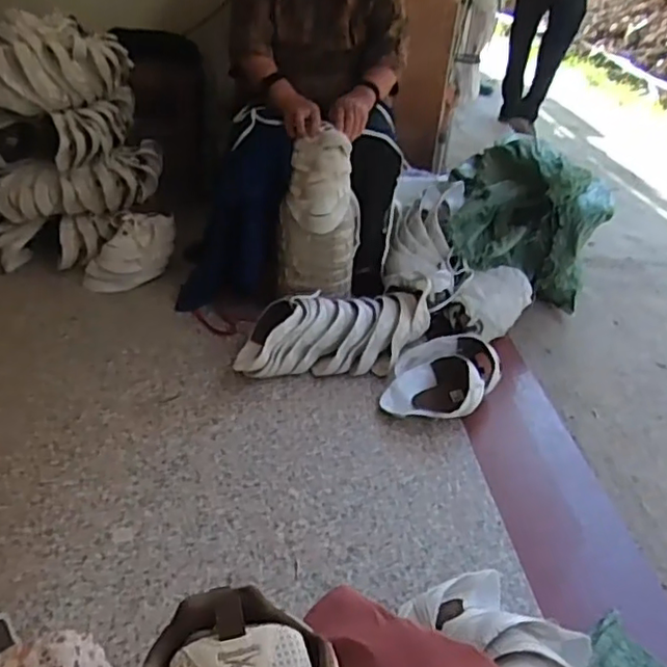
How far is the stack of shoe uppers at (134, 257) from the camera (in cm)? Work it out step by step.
Endpoints: (163, 214), (103, 293)
Real size ≈ 25.4 cm
Size in the image = sqrt((163 - 103)^2 + (293 - 214)^2) = 99 px
Focal length ≈ 640 px
Depth = focal length * real size / size in the image = 640 * 25.4 / 99 = 164.2 cm
